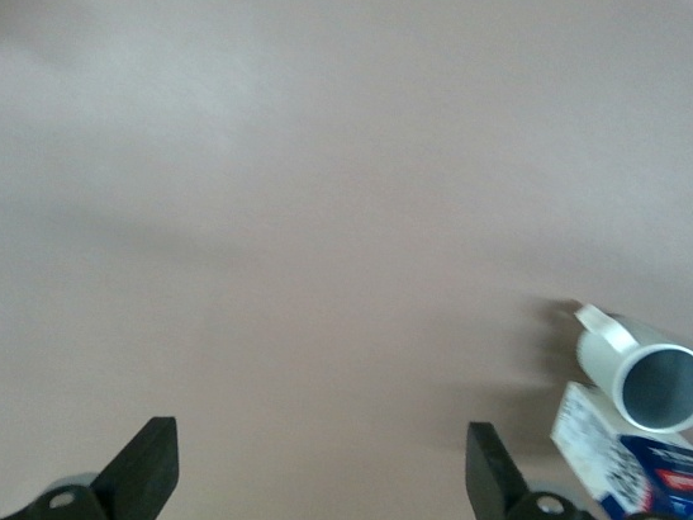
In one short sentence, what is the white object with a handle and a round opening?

It is a mug.

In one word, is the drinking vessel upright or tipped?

Tipped

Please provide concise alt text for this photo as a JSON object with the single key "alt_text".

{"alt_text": "A mug and a printed box at the right edge of a plain pale surface, with two dark gripper fingers at the bottom of the view."}

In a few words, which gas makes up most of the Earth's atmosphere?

Nitrogen gas

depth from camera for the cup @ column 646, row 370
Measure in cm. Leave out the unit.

48.9

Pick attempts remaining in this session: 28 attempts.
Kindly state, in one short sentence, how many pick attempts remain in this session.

There are 28 pick attempts remaining in this session.

